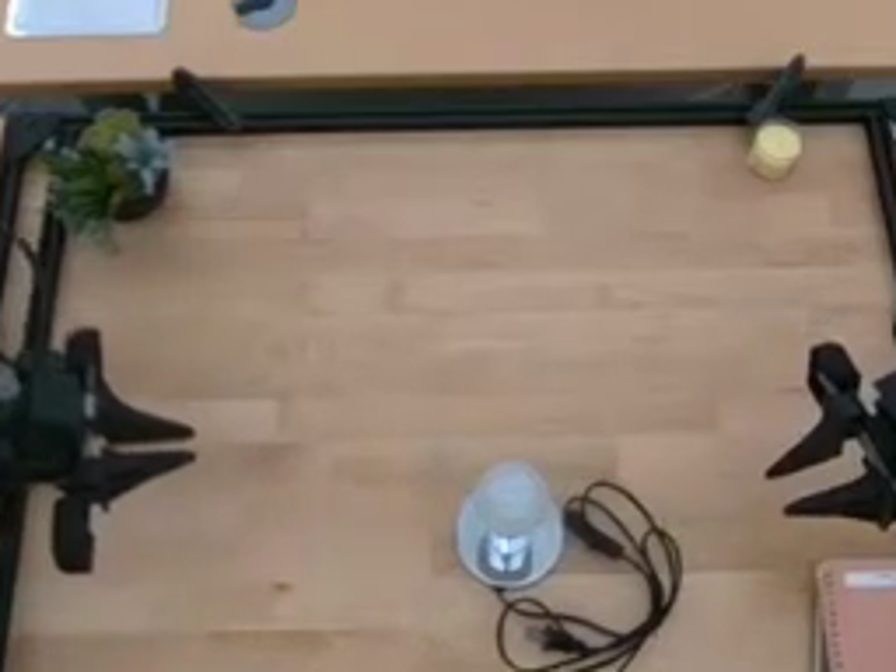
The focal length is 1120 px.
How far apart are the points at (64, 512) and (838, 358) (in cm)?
59.6
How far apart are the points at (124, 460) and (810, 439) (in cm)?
52.7
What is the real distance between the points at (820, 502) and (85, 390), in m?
0.57
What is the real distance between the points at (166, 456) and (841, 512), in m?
0.52
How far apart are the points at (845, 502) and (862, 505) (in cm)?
2.5
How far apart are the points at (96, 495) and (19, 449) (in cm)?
6.5
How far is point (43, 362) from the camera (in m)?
0.80
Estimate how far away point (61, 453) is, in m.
0.82
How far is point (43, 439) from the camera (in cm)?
79.3
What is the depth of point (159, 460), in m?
0.85
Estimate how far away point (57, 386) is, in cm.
79.4
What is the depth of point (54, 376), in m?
0.80
